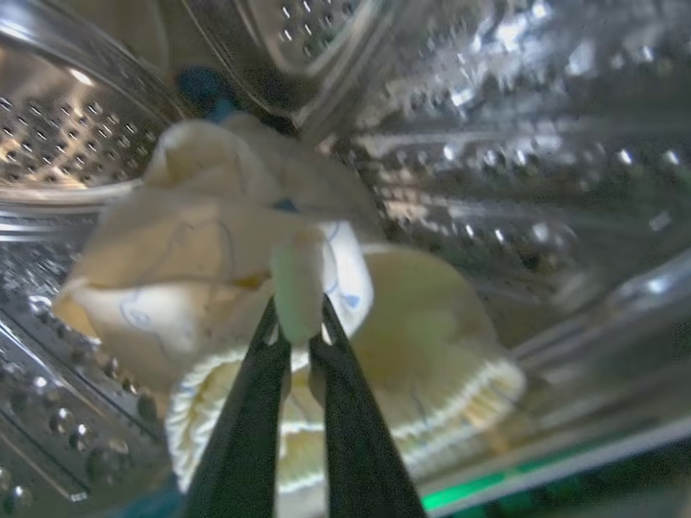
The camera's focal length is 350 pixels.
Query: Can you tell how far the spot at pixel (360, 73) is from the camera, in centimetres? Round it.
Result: Approx. 27 centimetres
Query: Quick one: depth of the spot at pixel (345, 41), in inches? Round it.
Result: Approx. 10 inches
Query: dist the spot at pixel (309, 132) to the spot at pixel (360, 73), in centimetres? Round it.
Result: Approx. 7 centimetres
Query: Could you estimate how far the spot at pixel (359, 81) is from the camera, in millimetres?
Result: Approx. 275 millimetres
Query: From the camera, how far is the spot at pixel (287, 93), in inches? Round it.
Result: Approx. 11 inches
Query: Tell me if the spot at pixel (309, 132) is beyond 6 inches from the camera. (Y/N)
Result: Y
